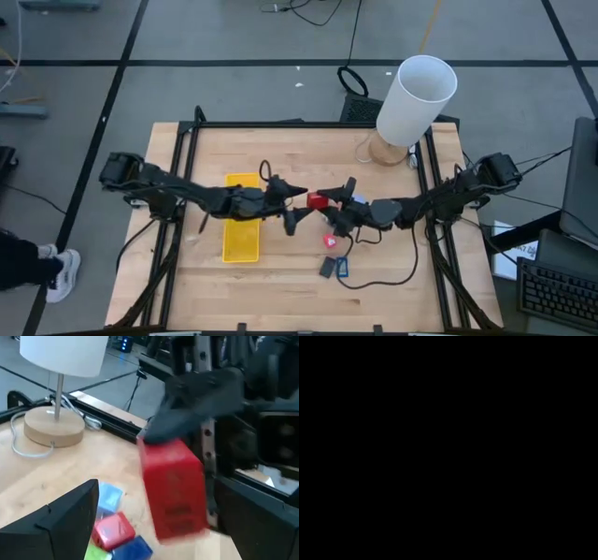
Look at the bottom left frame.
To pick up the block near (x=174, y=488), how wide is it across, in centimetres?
2.8 centimetres
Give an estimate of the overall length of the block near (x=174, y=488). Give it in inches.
2.0 inches
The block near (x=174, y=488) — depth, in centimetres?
9.6 centimetres
